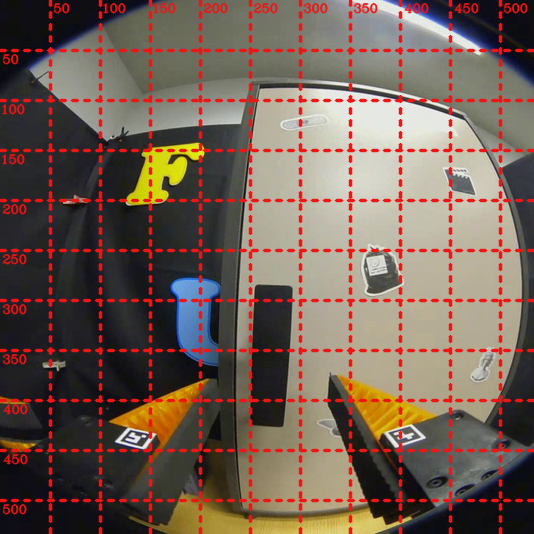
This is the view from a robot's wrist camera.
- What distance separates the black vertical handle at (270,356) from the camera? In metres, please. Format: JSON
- {"result_m": 0.199}
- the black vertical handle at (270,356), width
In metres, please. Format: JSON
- {"result_m": 0.035}
